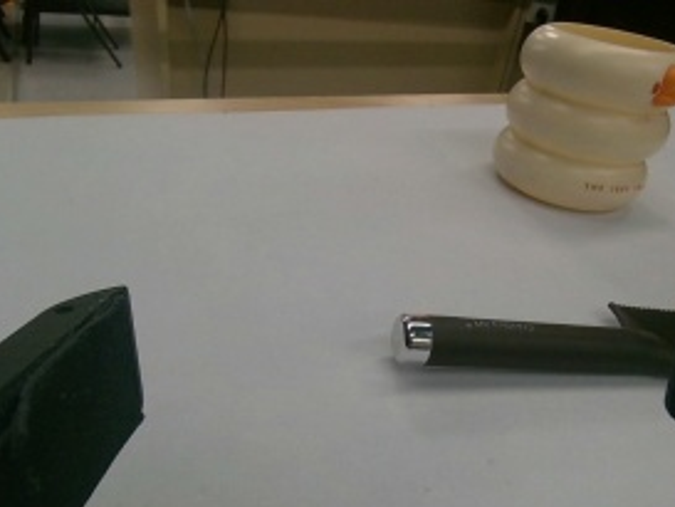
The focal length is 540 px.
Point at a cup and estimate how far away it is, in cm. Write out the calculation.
Position in the image: (594, 92)
Edge pixels: (511, 95), (666, 138)
Size in pixels = √((666 - 511)² + (138 - 95)²) = 161 px
Physical size ≈ 9.6 cm
Depth = focal length · physical size / size in pixels = 540 · 9.6 / 161 = 32.2 cm
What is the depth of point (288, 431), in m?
0.17
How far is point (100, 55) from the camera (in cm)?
291.6
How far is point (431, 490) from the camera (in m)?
0.16
